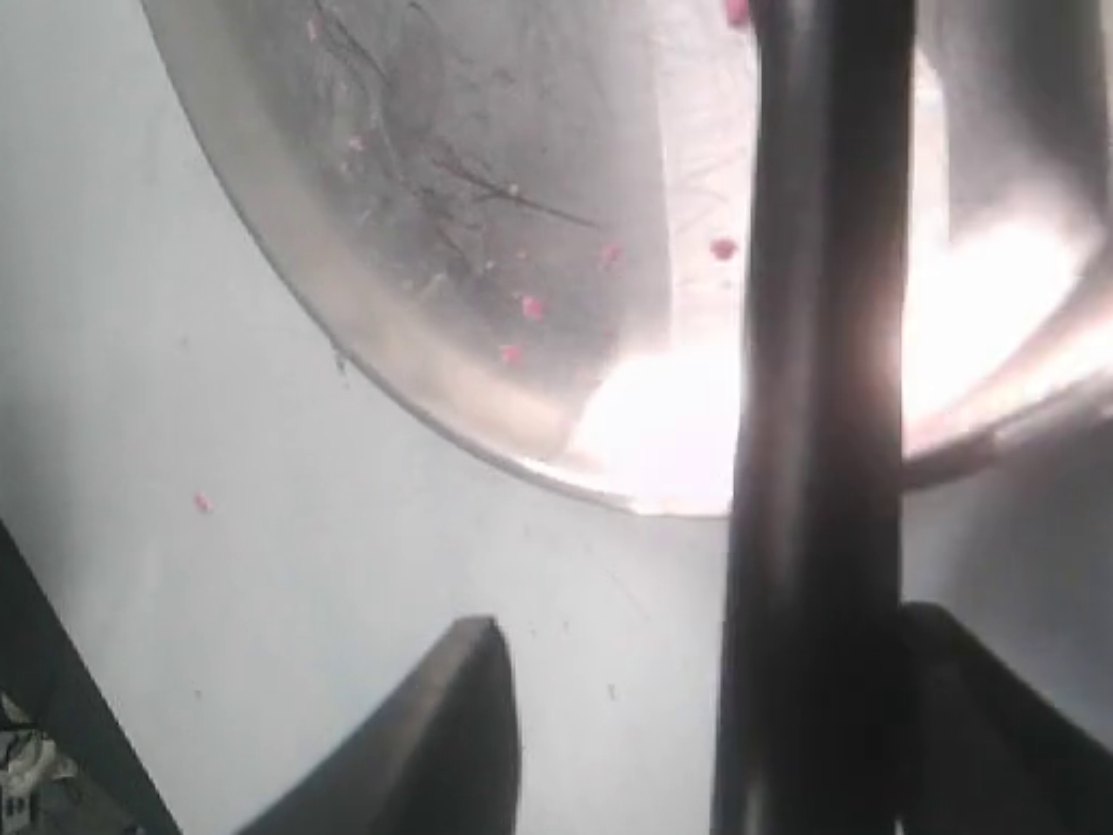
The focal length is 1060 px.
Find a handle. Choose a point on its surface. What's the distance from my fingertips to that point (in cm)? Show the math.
Where the fingertips would meet: at (686, 771), depth ≈ 12.0 cm
Handle: at (816, 648), depth ≈ 10.2 cm
Forward = object depth - fingertip depth = 10.2 - 12.0 = -1.8 cm
Right of the fingertips ≈ 1.2 cm
Down from the fingertips ≈ -1.7 cm
Distance = √(forward² + right² + down²) = √((-1.8)² + 1.2² + (-1.7)²) = 2.8 cm
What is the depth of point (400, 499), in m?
0.23
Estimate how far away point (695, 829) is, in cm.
18.2
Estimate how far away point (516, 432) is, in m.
0.18
